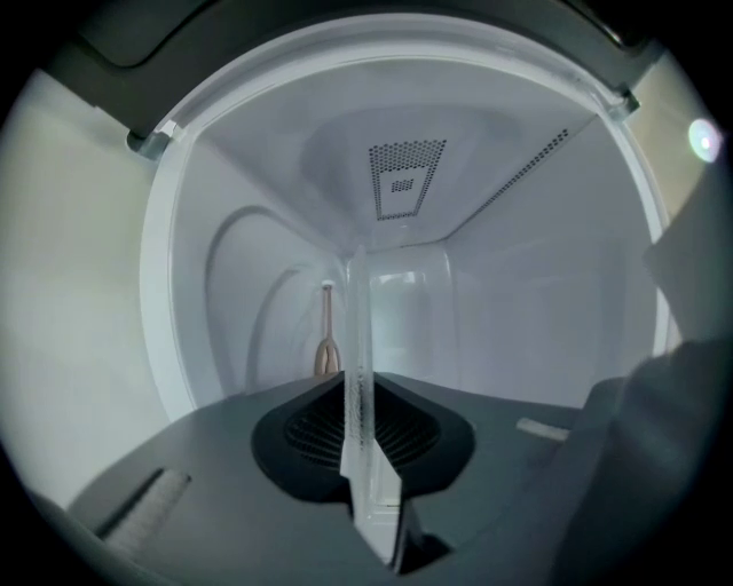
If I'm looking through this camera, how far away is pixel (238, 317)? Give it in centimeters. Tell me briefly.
From the lens, pixel (238, 317) is about 6.7 centimeters away.

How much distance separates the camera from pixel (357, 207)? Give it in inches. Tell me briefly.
In camera coordinates, pixel (357, 207) has a depth of 6.6 inches.

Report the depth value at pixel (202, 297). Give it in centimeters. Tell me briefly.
From the viewpoint of this photo, pixel (202, 297) is 4.7 centimeters away.

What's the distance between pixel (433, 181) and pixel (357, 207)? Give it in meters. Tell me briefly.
From pixel (433, 181) to pixel (357, 207) it is 0.077 meters.

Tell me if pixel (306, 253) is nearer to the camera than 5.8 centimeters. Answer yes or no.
No

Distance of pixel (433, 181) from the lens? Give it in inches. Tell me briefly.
The depth of pixel (433, 181) is 5.3 inches.

